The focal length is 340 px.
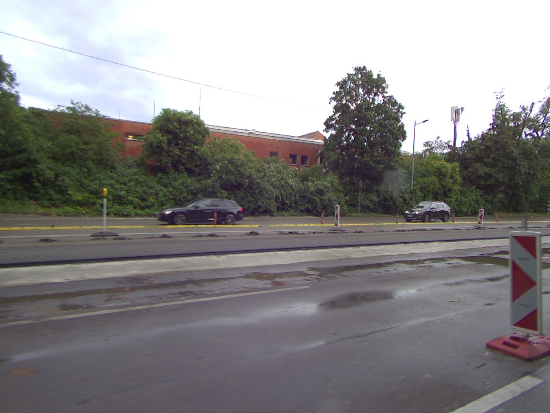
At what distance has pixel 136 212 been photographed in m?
22.4

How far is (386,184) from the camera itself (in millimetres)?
35148

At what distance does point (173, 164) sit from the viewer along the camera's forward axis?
28317 mm

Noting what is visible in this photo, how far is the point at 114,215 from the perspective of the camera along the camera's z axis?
2131 cm

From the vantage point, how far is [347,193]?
3442cm

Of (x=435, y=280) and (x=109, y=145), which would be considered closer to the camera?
(x=435, y=280)

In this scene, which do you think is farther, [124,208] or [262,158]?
[262,158]

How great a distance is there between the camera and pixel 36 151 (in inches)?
815

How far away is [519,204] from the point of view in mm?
50350

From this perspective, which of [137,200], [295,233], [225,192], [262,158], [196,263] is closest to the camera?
[196,263]

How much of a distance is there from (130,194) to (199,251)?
16708 mm

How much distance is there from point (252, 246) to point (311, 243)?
7.05 ft

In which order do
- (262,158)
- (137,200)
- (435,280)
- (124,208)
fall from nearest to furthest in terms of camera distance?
1. (435,280)
2. (124,208)
3. (137,200)
4. (262,158)

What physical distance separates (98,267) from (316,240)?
7.19 metres

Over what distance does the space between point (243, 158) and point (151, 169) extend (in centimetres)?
854

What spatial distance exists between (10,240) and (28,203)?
1287 centimetres

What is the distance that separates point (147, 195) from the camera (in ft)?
78.9

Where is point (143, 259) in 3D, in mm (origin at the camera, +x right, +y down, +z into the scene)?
(-3207, 1242, 8112)

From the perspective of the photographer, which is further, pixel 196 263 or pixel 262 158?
pixel 262 158

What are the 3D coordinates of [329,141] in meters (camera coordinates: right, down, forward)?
(5.48, -6.34, 34.58)

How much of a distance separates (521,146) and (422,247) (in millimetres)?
42275

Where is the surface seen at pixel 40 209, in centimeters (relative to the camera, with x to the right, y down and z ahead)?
(-1384, 19, 1954)

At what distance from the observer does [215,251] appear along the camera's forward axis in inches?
366
